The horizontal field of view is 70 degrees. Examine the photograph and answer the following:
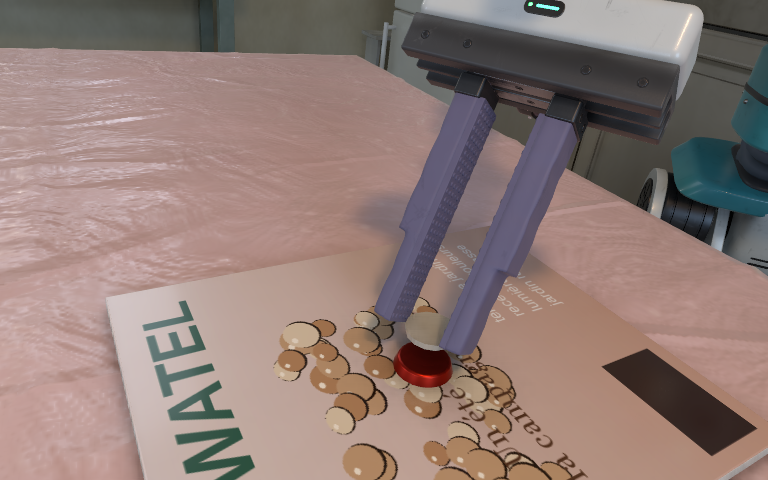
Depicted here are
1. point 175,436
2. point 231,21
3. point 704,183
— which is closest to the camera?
point 175,436

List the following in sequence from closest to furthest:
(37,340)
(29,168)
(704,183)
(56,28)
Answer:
(37,340)
(29,168)
(704,183)
(56,28)

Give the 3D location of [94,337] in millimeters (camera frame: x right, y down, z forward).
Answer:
(-156, 52, 294)

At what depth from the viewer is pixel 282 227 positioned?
0.424 metres

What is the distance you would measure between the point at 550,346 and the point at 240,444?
0.180 m

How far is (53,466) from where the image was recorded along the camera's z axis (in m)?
0.221

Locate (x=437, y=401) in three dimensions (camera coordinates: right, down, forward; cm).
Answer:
(2.6, 7.9, 26.8)

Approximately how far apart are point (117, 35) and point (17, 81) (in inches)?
88.83

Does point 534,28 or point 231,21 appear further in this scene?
point 231,21

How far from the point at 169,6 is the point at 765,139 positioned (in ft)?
8.798

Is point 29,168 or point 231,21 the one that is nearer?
point 29,168

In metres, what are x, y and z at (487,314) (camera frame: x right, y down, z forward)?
(0.051, 0.036, 0.268)

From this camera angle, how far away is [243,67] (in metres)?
0.865

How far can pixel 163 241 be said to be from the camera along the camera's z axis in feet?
1.268

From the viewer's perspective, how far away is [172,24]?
2.692 metres

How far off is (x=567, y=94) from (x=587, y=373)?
151 millimetres

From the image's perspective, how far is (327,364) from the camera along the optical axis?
282 millimetres

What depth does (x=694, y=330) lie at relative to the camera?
0.365 meters

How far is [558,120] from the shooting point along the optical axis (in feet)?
0.823

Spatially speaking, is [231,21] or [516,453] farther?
[231,21]

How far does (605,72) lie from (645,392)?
0.169m

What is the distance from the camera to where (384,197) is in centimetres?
49.4

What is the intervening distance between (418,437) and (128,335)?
0.519 ft
